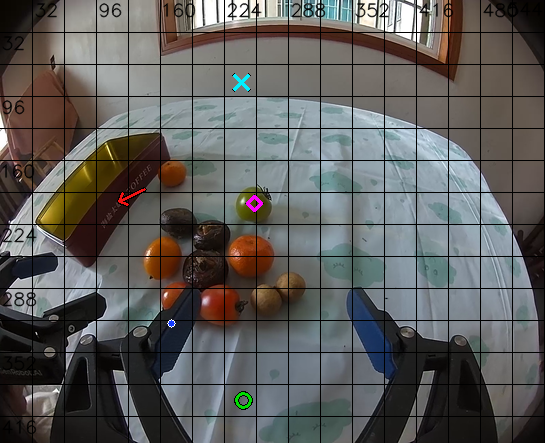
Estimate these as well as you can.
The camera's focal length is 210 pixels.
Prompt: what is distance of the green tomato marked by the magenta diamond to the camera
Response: About 20.6 cm

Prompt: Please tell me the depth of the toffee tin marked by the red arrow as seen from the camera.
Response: About 22.4 cm

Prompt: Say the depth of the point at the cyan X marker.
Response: About 86.4 cm

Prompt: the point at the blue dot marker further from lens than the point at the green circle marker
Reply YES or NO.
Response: NO

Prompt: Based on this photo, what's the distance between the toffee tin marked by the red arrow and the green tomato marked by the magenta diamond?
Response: About 18.7 cm

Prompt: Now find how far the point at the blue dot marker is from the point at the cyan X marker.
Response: About 112.5 cm

